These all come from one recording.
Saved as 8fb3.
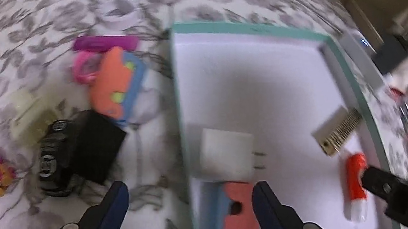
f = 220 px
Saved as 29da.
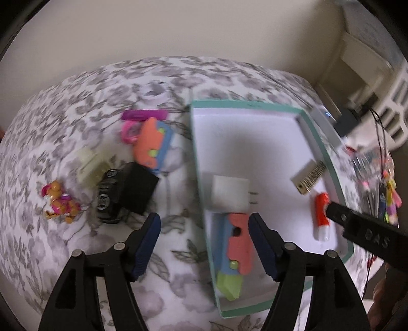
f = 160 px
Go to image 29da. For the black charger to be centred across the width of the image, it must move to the right.
